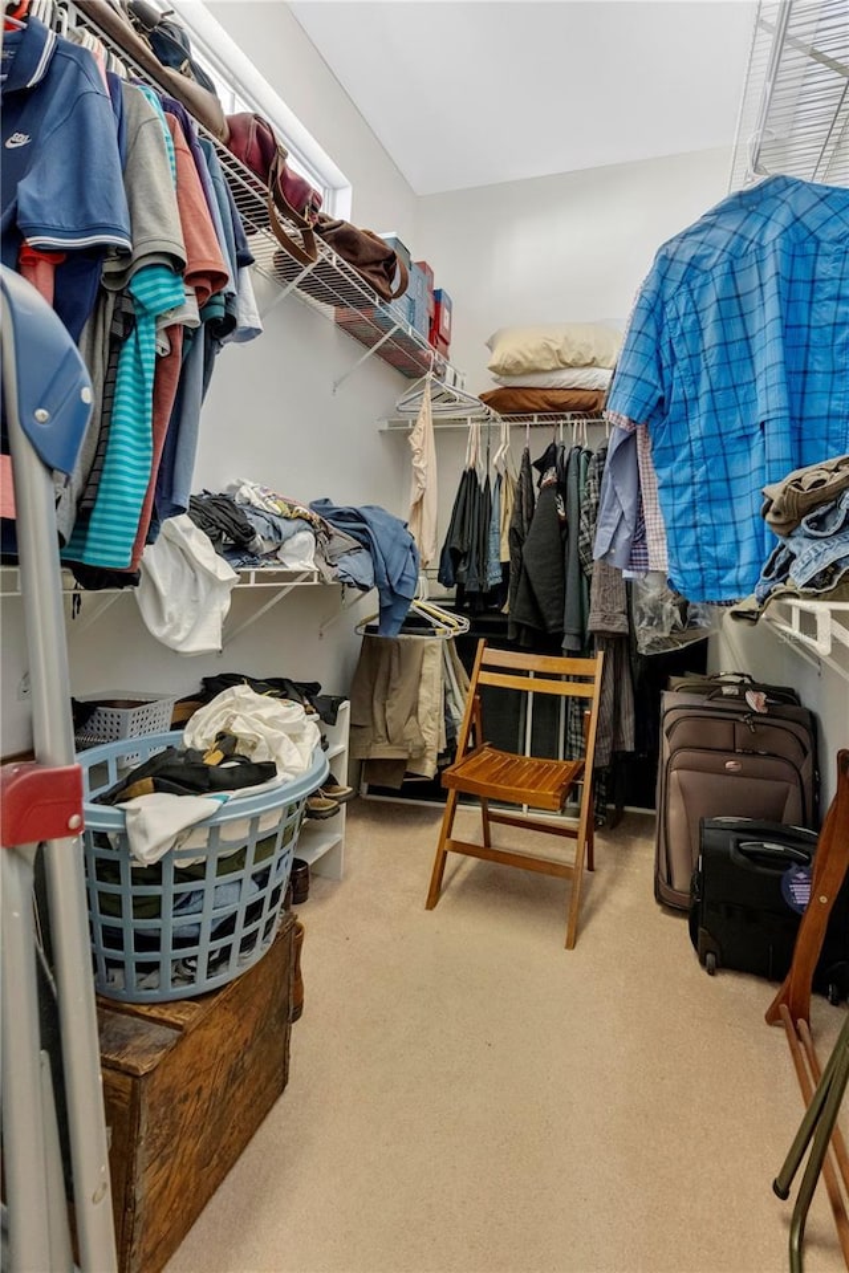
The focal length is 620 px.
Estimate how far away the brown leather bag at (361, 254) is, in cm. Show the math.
Edges: (323, 217), (403, 295)
True size ≈ 35.9 cm
Size in pixels = √((403 - 323)² + (295 - 217)²) = 112 px
Distance from the camera = focal length · true size / size in pixels = 620 · 35.9 / 112 = 198.7 cm
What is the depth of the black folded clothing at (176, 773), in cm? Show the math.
Edges: (102, 793), (276, 775)
True size ≈ 29.1 cm
Size in pixels = √((276 - 102)² + (793 - 775)²) = 175 px
Distance from the camera = focal length · true size / size in pixels = 620 · 29.1 / 175 = 103.1 cm
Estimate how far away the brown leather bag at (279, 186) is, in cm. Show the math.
Edges: (239, 114), (316, 259)
True size ≈ 41.8 cm
Size in pixels = √((316 - 239)² + (259 - 114)²) = 164 px
Distance from the camera = focal length · true size / size in pixels = 620 · 41.8 / 164 = 158.0 cm
